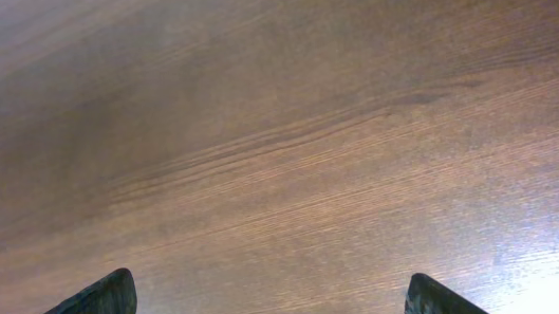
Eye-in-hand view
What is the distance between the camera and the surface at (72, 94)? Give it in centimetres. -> About 50.8 centimetres
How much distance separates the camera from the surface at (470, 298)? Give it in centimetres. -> About 34.4 centimetres
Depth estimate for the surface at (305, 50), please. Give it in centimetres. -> About 42.6 centimetres
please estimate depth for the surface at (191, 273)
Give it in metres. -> About 0.420 metres
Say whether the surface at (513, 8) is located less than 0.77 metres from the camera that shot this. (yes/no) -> Yes
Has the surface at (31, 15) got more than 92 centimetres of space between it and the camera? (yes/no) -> No
